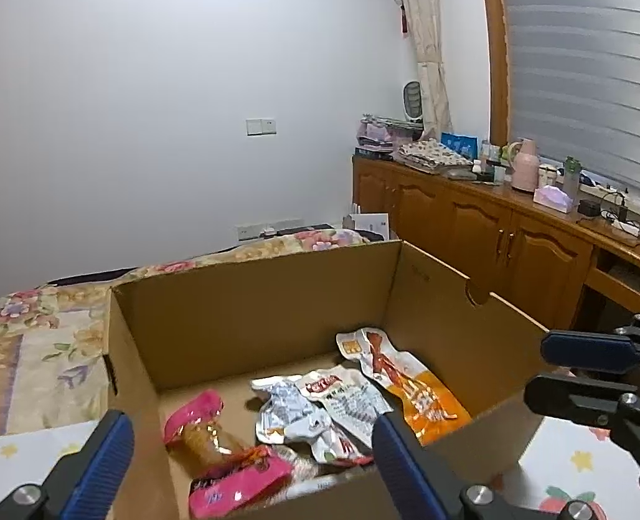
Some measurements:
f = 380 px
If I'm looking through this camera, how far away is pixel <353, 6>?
around 1.99 meters
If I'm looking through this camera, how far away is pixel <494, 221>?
around 1.51 meters
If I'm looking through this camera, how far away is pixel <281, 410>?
around 0.31 meters
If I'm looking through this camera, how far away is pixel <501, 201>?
around 1.46 meters
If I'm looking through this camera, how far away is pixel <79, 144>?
around 1.56 meters
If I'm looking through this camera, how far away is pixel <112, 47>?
around 1.47 meters
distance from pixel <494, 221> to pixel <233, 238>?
around 1.41 meters
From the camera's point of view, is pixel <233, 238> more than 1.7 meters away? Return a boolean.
true
